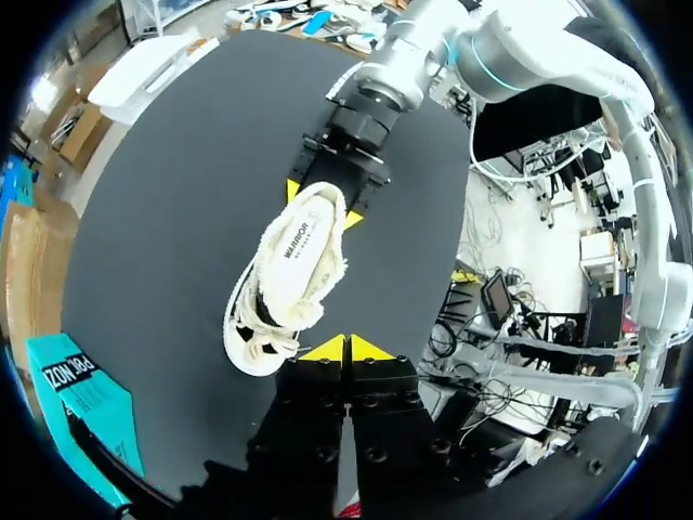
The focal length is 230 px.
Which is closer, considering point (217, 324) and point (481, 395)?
point (217, 324)

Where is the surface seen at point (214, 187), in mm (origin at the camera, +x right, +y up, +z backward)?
(-198, 99, -288)

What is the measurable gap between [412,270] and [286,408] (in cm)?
31.9

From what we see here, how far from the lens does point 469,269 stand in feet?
4.380

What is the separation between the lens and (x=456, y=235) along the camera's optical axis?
0.398 meters

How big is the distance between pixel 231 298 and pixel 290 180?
0.575 feet

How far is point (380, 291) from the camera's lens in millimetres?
339

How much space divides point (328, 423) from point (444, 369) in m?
1.235

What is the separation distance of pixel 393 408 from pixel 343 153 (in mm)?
279

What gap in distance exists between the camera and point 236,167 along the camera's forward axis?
300 millimetres

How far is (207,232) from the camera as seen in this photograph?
278mm

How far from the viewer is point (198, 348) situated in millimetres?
253

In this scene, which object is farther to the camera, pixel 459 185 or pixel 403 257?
pixel 459 185

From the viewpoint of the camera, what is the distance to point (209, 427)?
0.760 feet

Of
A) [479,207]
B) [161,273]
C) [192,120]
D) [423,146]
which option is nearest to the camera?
[161,273]

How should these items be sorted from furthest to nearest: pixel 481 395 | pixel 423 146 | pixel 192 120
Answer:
pixel 481 395 → pixel 423 146 → pixel 192 120

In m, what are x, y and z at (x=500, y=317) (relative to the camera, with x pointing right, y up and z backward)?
(0.761, -0.317, -0.932)

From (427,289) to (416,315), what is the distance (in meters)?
0.047

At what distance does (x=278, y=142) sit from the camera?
324mm

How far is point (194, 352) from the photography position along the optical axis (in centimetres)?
24.9

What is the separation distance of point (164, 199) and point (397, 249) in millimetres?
383

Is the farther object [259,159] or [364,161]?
[259,159]

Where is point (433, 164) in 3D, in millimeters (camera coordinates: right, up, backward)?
(168, 180, -408)
